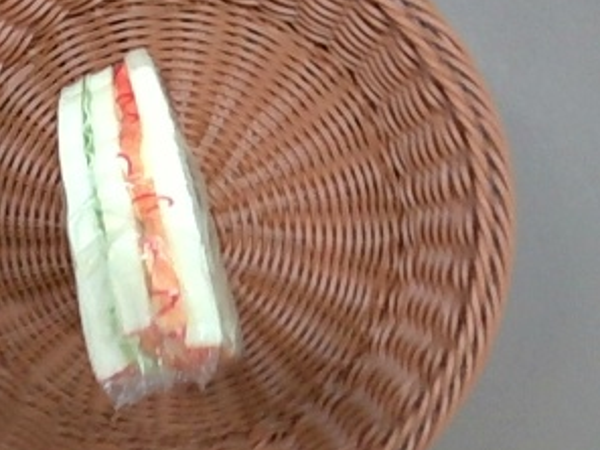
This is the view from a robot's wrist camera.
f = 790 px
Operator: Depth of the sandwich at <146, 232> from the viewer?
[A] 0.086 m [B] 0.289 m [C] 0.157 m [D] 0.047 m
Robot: [B]
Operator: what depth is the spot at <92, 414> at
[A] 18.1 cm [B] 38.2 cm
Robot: [B]
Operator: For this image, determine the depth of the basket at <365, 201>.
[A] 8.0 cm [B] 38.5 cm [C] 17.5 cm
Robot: [B]
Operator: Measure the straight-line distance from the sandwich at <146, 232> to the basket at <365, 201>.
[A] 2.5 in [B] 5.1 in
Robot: [B]
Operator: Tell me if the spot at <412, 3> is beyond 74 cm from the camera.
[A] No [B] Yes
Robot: [A]
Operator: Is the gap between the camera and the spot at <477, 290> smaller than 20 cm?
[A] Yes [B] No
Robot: [B]
